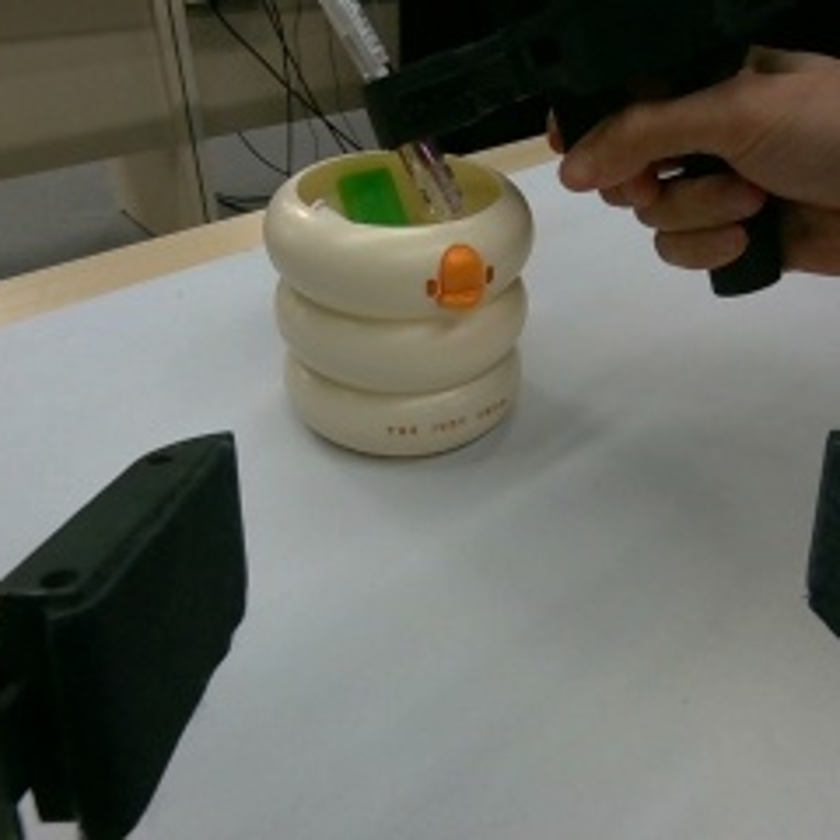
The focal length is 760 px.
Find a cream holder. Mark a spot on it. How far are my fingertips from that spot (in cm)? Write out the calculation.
Where the fingertips would meet: pixel (538, 464), depth ≈ 11.2 cm
Cream holder: pixel (400, 299), depth ≈ 25.8 cm
Forward = object depth - fingertip depth = 25.8 - 11.2 = 14.6 cm
Right of the fingertips ≈ -3.3 cm
Down from the fingertips ≈ -4.7 cm
Total distance = sqrt(forward^2 + right^2 + down^2) = sqrt(14.6^2 + (-3.3)^2 + (-4.7)^2) = 15.7 cm
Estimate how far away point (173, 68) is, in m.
1.580
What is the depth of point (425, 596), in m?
0.255
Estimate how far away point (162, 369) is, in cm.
35.7
